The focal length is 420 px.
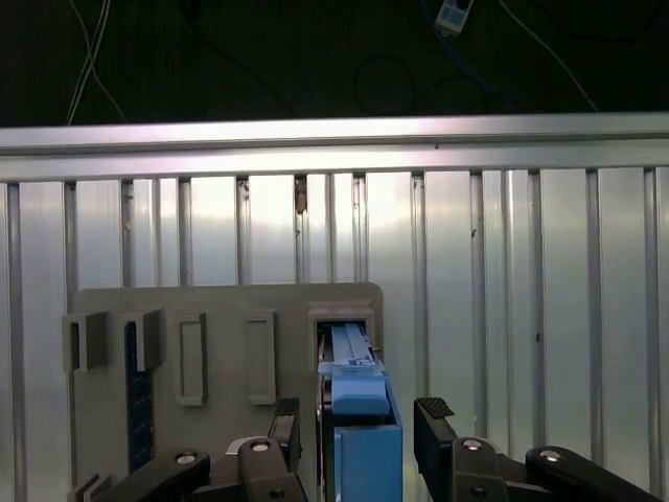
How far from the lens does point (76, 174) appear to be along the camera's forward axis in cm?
28.5

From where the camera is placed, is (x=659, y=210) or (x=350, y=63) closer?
(x=659, y=210)

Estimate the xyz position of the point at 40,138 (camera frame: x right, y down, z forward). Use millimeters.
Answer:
(-201, -81, 283)

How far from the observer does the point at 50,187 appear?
11.20 inches

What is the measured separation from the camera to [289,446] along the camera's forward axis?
0.119m

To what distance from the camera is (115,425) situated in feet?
0.907

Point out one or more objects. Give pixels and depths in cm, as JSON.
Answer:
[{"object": "disk", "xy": [363, 460], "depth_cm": 12.5}]

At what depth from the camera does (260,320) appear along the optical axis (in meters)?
0.266

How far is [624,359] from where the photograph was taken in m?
0.282

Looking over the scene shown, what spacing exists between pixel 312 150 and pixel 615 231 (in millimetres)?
215

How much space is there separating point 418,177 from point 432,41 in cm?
99.4

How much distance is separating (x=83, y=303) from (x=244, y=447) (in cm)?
22.4

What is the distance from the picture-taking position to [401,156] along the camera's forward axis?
0.931 feet

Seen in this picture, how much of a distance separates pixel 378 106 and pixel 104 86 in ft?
2.484

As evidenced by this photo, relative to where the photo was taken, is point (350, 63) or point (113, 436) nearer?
point (113, 436)

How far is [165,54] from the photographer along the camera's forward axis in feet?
3.684

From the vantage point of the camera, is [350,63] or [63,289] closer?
[63,289]

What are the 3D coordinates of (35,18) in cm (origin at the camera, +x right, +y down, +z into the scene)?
(-82.1, -65.6, 113.6)
